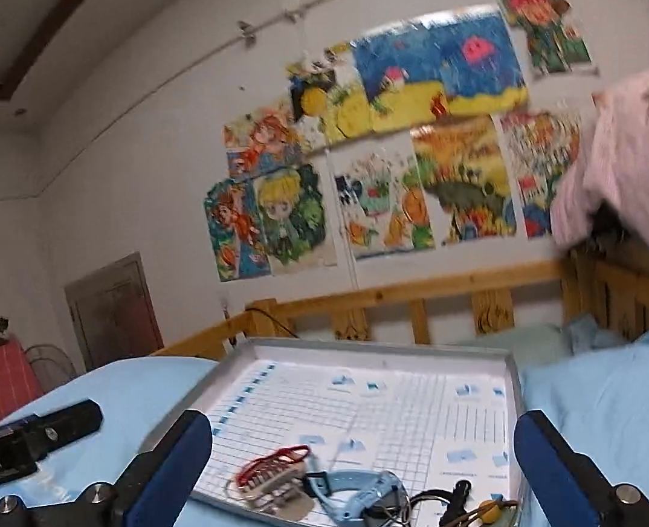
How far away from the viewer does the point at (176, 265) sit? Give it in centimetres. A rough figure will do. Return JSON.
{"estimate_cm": 151}
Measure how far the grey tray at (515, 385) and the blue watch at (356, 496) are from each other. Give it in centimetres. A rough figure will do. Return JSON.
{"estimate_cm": 20}
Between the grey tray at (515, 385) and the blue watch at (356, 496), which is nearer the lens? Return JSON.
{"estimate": "blue watch"}
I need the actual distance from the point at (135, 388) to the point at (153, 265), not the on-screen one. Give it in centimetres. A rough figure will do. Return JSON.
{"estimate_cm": 127}
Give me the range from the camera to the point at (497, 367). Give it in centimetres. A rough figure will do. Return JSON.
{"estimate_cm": 38}
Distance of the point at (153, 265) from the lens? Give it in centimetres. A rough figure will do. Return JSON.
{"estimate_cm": 157}
